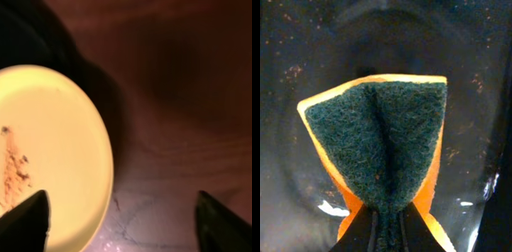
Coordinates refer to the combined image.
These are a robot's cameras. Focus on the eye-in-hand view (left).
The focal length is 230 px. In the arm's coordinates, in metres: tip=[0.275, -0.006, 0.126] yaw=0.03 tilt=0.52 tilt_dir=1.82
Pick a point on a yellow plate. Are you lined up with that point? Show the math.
Yellow plate: at (26, 156)
Spot straight below the gripper: (137, 172)
Error right in the picture ≈ -0.109 m
Error up in the picture ≈ 0.015 m
Picture right, in the arm's axes = (cos(yaw), sin(yaw)) = (cos(0.03), sin(0.03)) = (1.000, 0.030)
Picture up, in the arm's axes = (-sin(yaw), cos(yaw)) = (-0.030, 1.000)
Move = error right * picture right + error up * picture up = -0.109 * (1.000, 0.030) + 0.015 * (-0.030, 1.000) = (-0.109, 0.012) m
Goal = tip + move = (0.275, -0.006) + (-0.109, 0.012) = (0.166, 0.006) m
Length of the move = sqrt((-0.109)^2 + 0.012^2) = 0.110 m
Lined up (within 0.02 m)? 0.110 >= 0.02, so no
